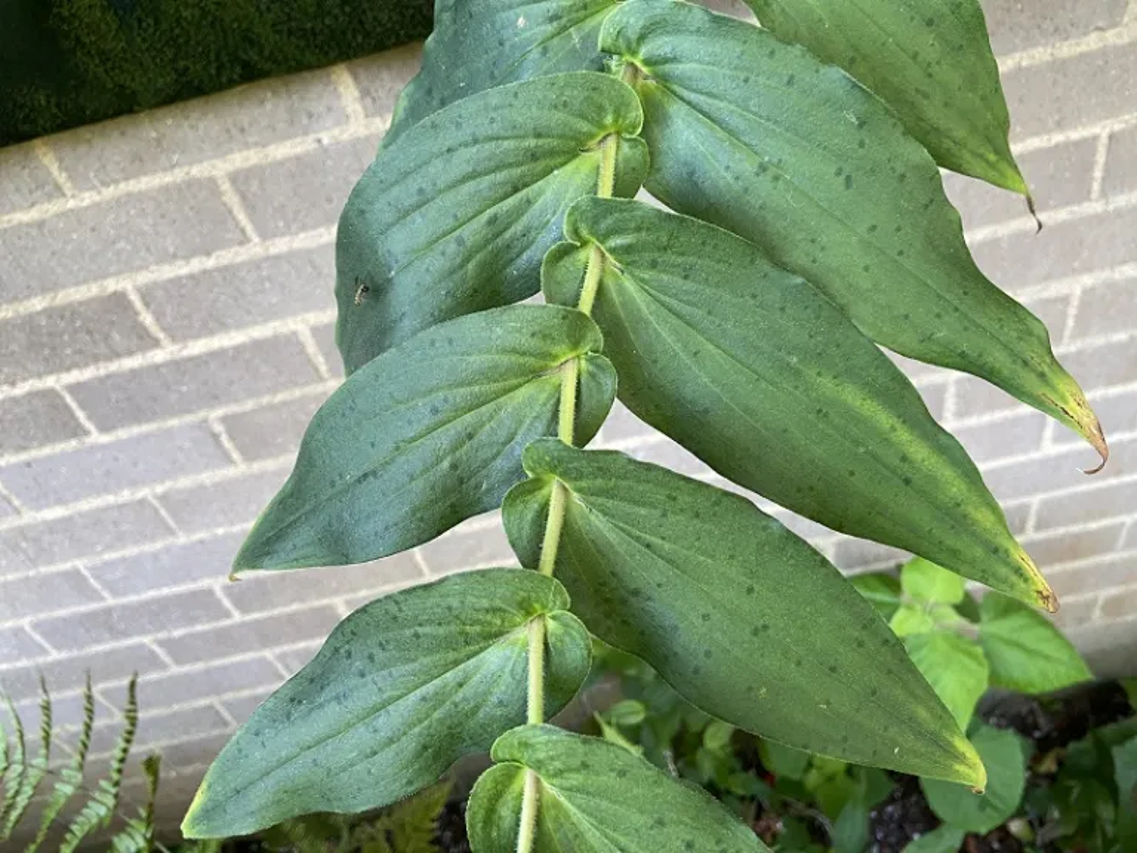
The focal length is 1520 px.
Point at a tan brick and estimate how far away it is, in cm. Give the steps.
Pixel: (199, 131)
Endpoints: (59, 163), (338, 98)
Size in the image = sqrt((338 - 59)^2 + (163 - 98)^2) = 286 px
Real size ≈ 17.6 cm
Depth = focal length * real size / size in the image = 1520 * 17.6 / 286 = 93.5 cm
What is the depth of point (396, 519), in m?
0.617
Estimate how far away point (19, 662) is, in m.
1.356
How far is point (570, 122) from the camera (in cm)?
62.5
